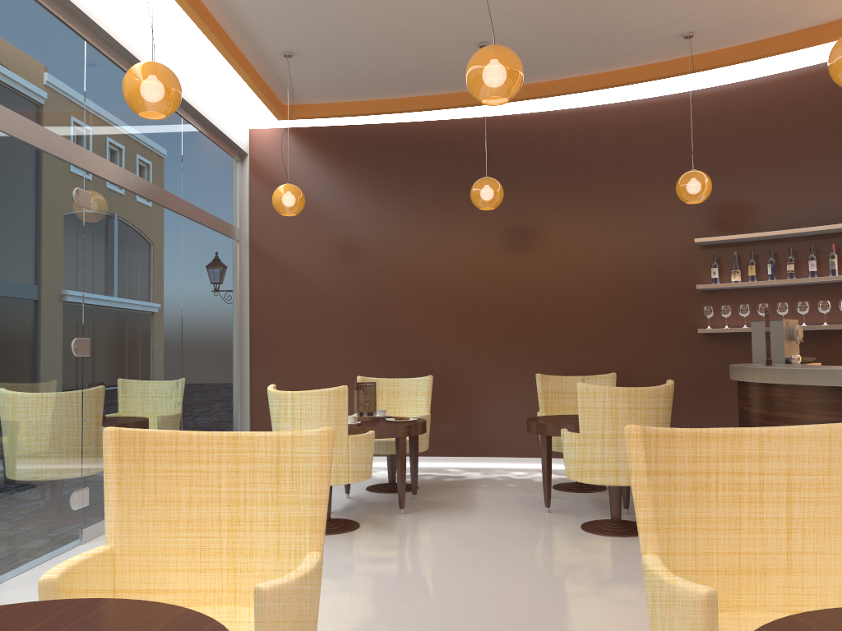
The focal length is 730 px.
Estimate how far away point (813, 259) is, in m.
6.48
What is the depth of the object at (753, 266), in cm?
682.3
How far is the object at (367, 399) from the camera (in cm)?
593.4
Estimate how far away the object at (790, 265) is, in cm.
662.4
